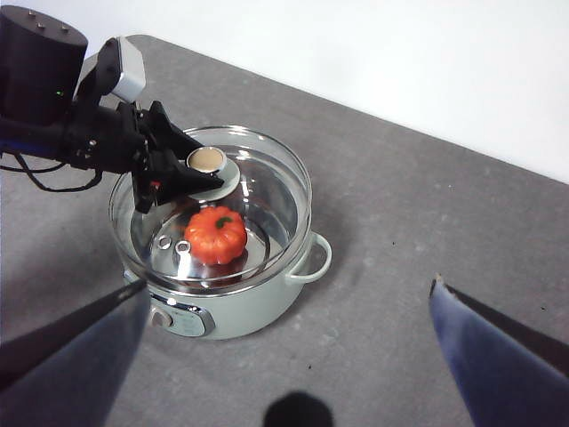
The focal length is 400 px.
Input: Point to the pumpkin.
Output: [215, 233]
